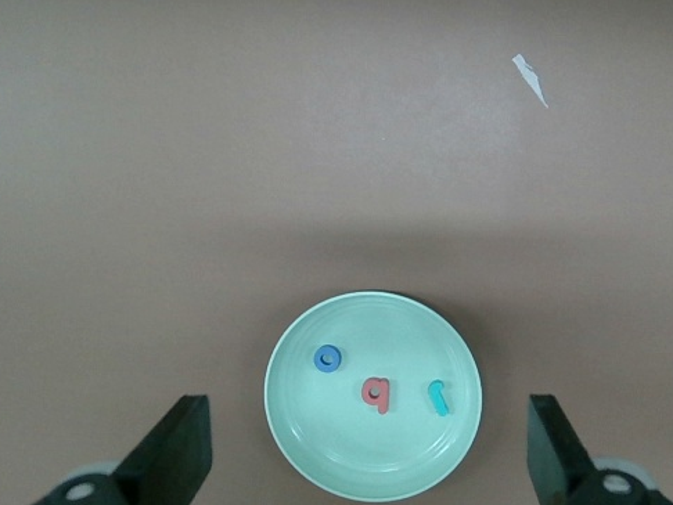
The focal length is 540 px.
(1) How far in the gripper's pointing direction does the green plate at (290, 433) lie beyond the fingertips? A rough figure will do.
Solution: About 32 cm, forward only.
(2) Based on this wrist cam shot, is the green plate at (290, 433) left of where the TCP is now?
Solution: Yes
